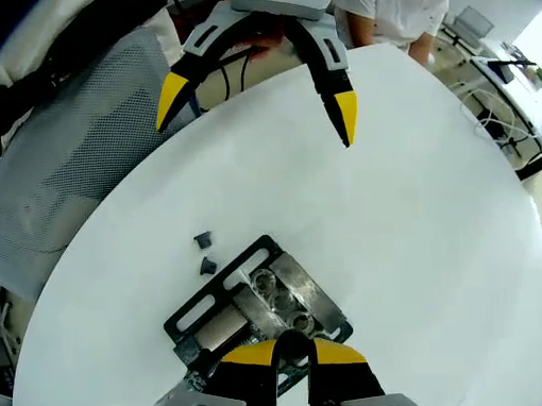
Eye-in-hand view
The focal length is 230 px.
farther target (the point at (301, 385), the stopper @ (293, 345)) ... the point at (301, 385)
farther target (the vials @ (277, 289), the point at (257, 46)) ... the point at (257, 46)
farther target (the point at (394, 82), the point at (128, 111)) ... the point at (394, 82)
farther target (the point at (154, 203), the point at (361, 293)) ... the point at (154, 203)
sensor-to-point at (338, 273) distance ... 8.4 inches
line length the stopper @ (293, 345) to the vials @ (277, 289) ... 2.4 inches
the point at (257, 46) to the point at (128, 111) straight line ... 7.1 inches
